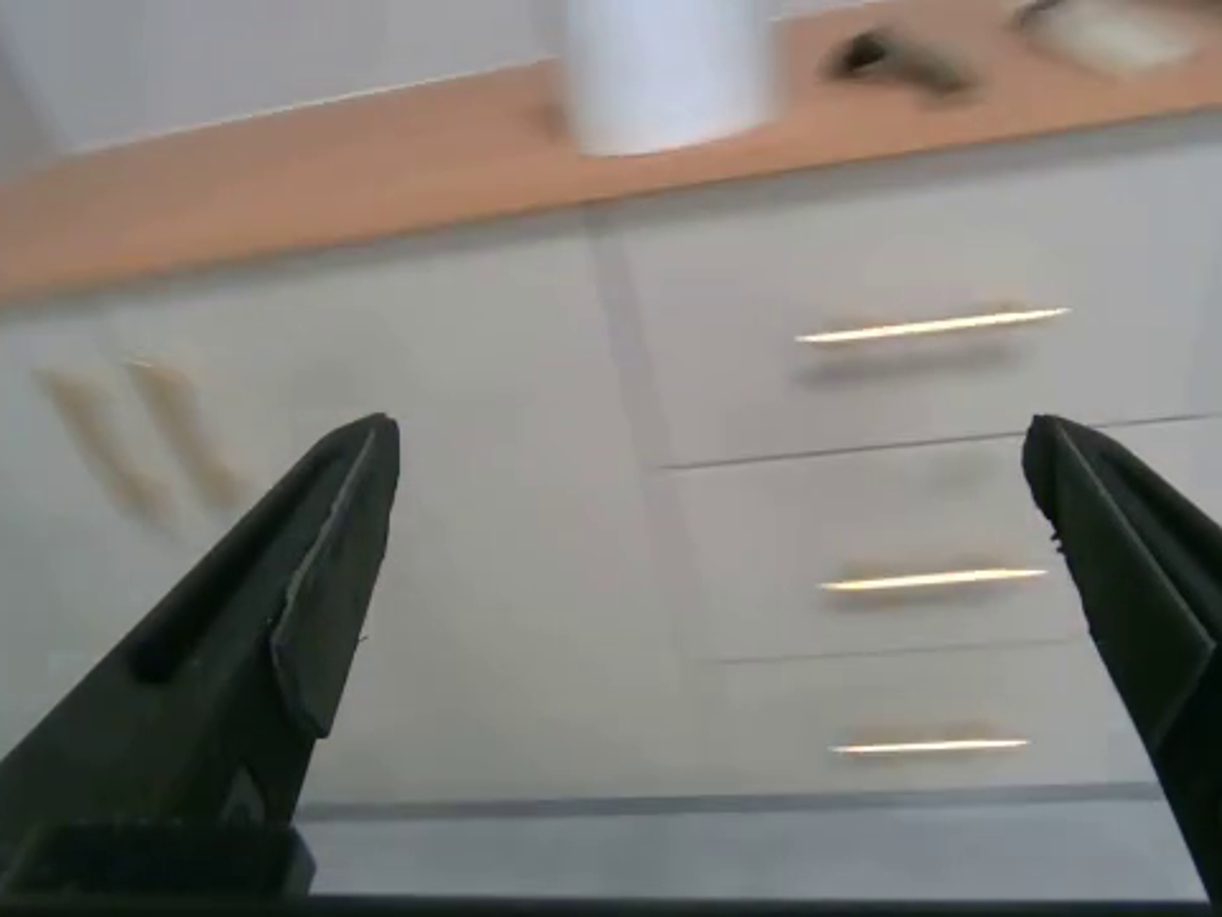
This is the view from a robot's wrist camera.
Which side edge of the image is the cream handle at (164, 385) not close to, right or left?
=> right
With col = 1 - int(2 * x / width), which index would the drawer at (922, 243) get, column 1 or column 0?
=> column 0
